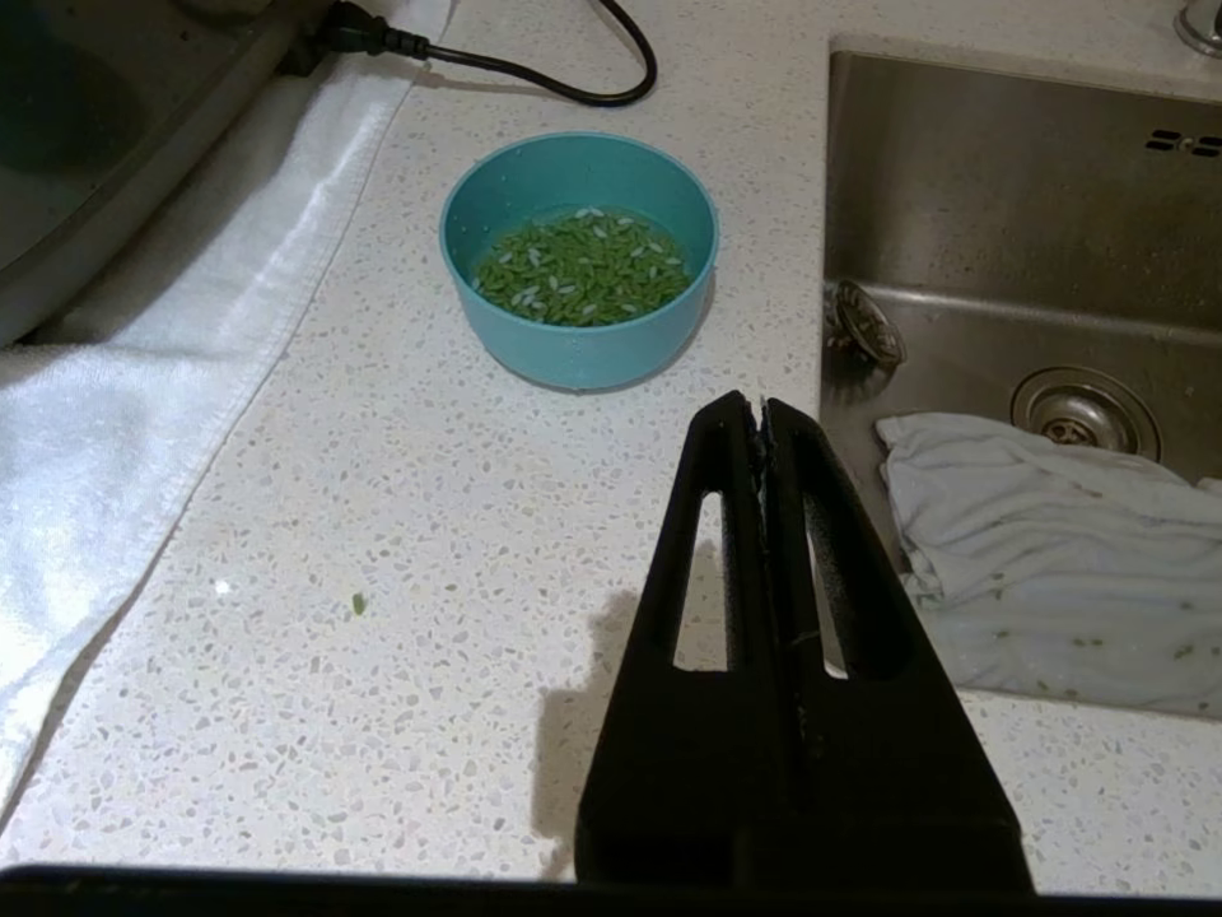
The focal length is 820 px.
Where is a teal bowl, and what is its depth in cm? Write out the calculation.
Pixel: (558, 173)
Endpoints: (578, 133), (578, 390)
Size in pixels = 390 − 133 = 257 px
Physical size ≈ 10.6 cm
Depth = focal length × physical size ÷ size in pixels = 820 × 10.6 ÷ 257 = 33.8 cm
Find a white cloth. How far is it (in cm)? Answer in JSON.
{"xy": [38, 450], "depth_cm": 30.6}
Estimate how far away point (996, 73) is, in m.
0.47
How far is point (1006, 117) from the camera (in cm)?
48.6
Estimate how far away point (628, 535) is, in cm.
31.3
